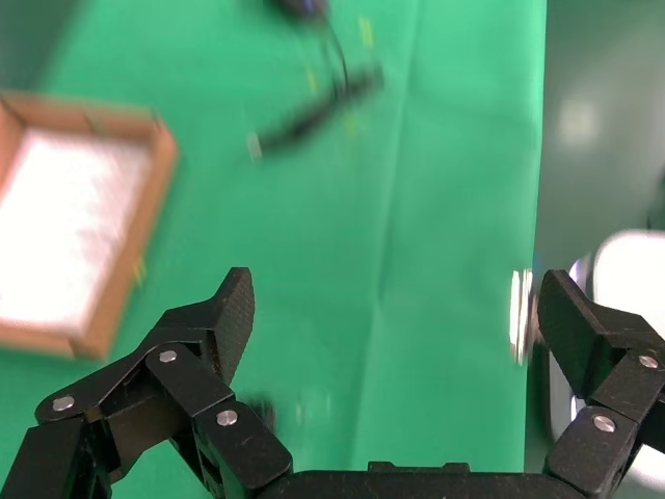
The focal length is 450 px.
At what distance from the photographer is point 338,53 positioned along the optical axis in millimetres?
557

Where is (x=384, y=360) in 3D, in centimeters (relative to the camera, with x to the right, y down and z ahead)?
(4.9, 10.2, 41.3)

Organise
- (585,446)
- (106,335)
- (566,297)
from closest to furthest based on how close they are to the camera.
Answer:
(585,446) < (566,297) < (106,335)

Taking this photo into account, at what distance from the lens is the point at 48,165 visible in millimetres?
521

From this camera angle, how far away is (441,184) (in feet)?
1.561

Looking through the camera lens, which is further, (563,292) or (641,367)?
(563,292)

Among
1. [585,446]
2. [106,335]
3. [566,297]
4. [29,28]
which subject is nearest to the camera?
[585,446]

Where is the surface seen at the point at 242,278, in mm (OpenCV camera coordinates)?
(-28, 9, 148)

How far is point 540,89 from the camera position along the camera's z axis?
1.674 feet

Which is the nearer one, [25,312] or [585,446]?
[585,446]

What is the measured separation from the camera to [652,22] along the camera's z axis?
0.549 m

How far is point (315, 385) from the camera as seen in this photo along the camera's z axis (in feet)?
1.349

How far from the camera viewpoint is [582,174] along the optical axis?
476 mm

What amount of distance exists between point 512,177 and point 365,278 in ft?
0.638

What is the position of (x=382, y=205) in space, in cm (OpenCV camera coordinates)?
(5.4, -4.6, 47.3)

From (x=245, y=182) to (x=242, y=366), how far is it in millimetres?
195

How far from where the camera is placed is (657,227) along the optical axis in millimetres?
445

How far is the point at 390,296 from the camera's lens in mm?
435

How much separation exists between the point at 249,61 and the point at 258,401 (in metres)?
0.397

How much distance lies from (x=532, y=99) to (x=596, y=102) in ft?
0.266

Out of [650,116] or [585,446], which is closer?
[585,446]

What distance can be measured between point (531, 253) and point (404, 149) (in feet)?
0.575

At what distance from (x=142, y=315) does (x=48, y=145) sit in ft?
0.783
